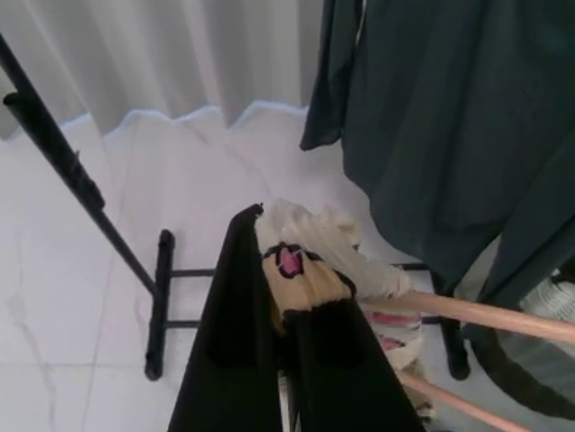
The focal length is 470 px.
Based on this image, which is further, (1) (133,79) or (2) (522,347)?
(1) (133,79)

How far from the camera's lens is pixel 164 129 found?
1.515m

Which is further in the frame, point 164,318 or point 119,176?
point 119,176

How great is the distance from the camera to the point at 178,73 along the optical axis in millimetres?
1401

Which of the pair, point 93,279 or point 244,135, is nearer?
point 93,279

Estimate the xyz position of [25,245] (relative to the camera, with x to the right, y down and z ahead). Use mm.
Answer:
(-770, 87, 1293)

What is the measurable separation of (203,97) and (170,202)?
37.0 cm

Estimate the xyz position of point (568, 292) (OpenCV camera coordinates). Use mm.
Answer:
(418, 115, 757)

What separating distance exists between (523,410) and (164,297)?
87.4 cm

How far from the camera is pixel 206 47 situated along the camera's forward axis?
128.7 centimetres

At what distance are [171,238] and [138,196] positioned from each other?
0.203 meters

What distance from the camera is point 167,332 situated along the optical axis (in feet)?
3.838

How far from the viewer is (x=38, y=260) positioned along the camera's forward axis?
4.177 ft

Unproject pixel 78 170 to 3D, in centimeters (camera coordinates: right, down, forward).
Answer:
(-34.5, -7.6, 74.4)

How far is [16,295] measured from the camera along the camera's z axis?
1221 mm

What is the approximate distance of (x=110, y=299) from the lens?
121.5 cm

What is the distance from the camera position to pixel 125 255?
971 millimetres

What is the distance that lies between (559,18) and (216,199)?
102.0cm

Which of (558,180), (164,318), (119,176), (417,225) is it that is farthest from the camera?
(119,176)

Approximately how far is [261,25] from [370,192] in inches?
24.24

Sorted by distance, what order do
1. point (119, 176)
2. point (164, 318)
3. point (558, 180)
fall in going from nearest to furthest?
1. point (558, 180)
2. point (164, 318)
3. point (119, 176)

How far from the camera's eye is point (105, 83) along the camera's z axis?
1398 millimetres

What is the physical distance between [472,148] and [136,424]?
92.7 cm
